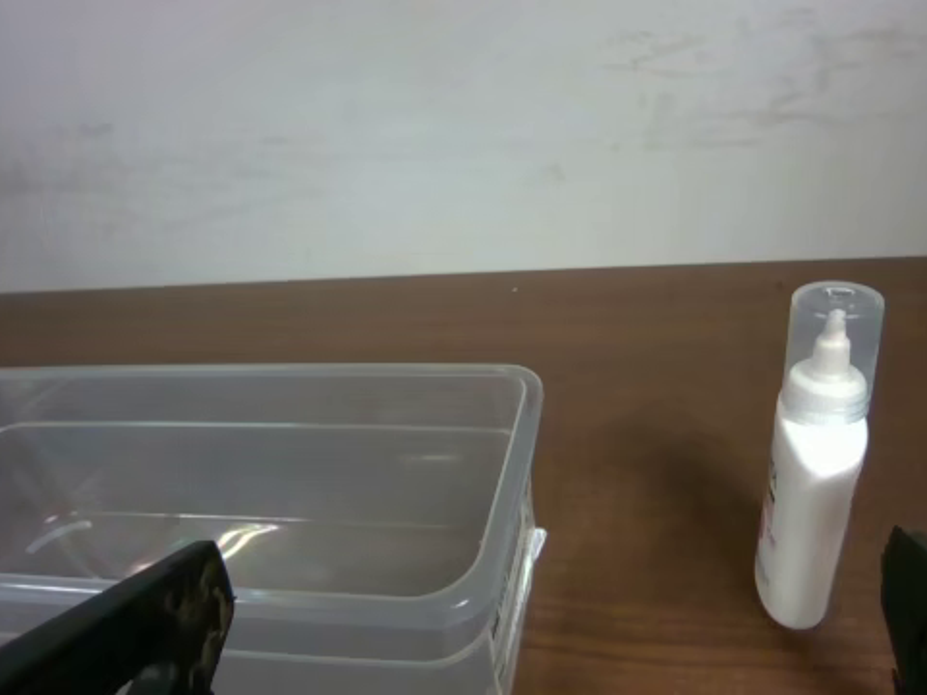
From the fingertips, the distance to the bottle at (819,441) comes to 16 centimetres.
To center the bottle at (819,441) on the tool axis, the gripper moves 10 centimetres right and 5 centimetres down.
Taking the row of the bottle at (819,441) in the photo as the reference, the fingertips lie below it.
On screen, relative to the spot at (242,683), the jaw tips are higher.
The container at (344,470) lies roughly 24 centimetres from the fingertips.
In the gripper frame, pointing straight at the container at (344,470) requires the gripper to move down.
